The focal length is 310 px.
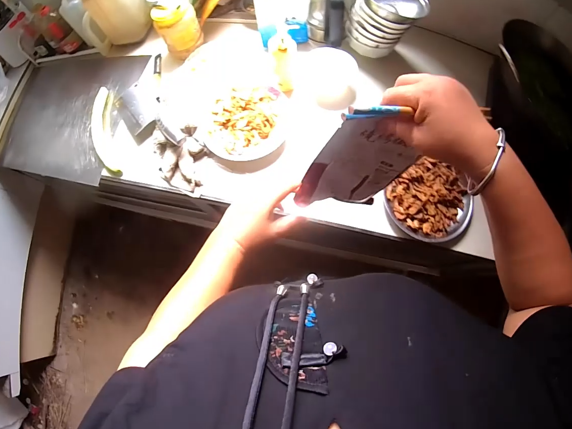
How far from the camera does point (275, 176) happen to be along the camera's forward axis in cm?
65.4

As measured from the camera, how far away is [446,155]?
251 millimetres

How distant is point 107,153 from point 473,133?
0.76 m

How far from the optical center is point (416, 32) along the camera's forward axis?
76.2cm

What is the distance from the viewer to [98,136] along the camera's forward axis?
2.246ft

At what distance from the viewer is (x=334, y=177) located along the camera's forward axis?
39.0cm

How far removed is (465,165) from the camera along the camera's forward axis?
0.24 metres

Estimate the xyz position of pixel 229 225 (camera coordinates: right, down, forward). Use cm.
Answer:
(-7.9, 1.4, 43.5)

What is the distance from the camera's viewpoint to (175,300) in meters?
0.35

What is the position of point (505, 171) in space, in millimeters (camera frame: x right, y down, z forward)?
(194, -42, 225)

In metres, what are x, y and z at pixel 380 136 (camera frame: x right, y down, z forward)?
(0.104, -0.087, 0.326)

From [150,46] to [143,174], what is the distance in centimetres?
40.7

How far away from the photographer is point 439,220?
1.917 feet

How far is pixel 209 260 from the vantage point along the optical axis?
0.39 meters

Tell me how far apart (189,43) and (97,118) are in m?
0.31

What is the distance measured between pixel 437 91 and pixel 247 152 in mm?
451
